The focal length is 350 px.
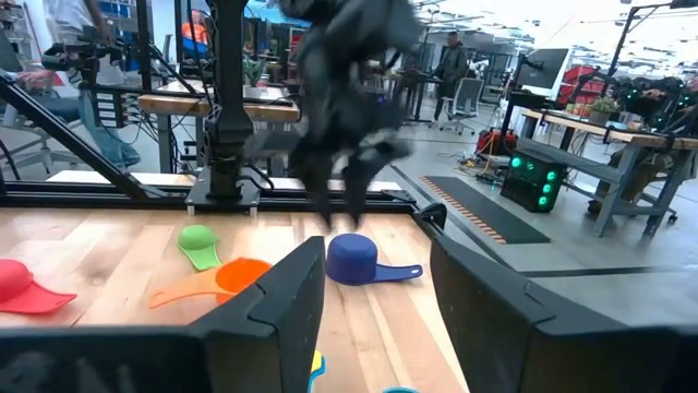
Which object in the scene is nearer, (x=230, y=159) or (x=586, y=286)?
(x=230, y=159)

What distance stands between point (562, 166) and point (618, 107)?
644 mm

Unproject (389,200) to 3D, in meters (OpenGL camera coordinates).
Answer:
(0.089, -0.014, -0.754)

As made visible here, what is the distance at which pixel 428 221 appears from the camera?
0.67 metres

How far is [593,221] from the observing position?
323.9 cm

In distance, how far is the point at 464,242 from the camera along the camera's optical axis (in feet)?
8.24

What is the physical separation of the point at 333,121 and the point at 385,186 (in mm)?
510

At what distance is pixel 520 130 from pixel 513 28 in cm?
158.7

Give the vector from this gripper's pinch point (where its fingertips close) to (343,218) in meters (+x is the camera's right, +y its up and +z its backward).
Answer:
(-0.020, -0.029, -0.562)

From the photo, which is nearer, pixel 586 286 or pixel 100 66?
pixel 100 66

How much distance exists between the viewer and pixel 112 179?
0.59 metres

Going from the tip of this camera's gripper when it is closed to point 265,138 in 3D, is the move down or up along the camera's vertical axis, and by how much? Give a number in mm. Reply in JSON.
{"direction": "up", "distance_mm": 68}

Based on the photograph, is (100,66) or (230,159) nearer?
(230,159)

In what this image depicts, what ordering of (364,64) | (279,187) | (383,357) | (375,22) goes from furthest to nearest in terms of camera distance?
1. (279,187)
2. (383,357)
3. (364,64)
4. (375,22)

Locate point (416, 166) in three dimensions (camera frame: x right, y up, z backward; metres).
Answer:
(0.808, 0.325, -4.219)

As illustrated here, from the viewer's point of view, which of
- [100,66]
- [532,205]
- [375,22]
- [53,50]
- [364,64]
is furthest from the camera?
[532,205]

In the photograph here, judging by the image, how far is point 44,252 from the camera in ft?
1.52

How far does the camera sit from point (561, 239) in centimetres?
277.0

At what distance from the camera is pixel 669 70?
11.154 ft

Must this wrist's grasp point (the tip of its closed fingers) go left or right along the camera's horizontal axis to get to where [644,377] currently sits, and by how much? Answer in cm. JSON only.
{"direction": "right", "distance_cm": 2.2}

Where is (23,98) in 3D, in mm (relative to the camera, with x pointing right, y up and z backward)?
(-485, 141, -523)

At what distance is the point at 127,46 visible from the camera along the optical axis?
1869 mm

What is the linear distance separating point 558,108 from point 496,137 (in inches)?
30.73

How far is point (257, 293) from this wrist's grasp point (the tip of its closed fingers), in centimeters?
4.9

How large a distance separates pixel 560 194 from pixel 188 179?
408.6 cm

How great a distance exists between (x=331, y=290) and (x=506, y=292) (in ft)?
1.35

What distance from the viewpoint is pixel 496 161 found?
4.11m
